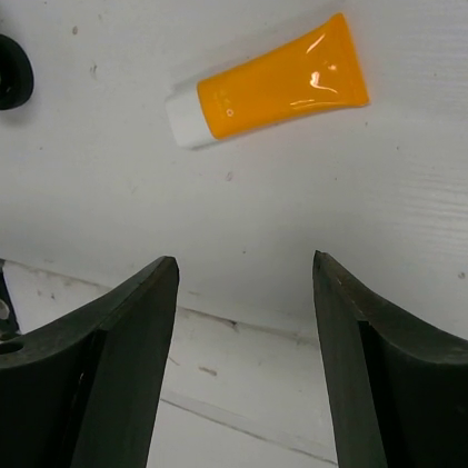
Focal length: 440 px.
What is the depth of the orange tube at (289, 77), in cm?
25.1
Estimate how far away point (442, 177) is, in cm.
22.7
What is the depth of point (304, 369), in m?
0.32
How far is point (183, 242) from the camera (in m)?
0.32
